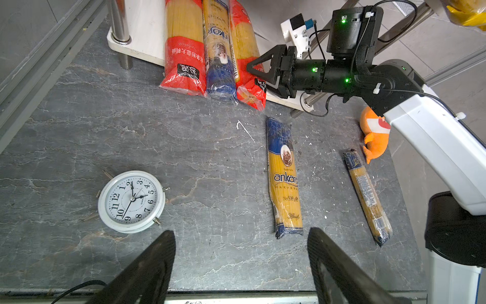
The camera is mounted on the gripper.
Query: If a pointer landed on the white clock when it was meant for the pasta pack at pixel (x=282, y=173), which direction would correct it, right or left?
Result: right
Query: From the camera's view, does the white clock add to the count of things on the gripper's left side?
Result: yes
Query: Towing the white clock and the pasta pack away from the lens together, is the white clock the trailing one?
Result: yes
